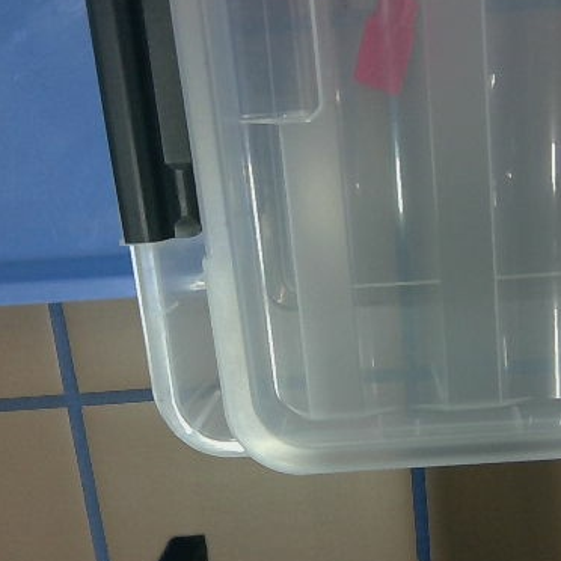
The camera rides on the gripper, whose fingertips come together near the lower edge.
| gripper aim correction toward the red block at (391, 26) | left 0.002 metres, up 0.153 metres |
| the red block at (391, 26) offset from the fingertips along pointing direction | 0.144 metres |
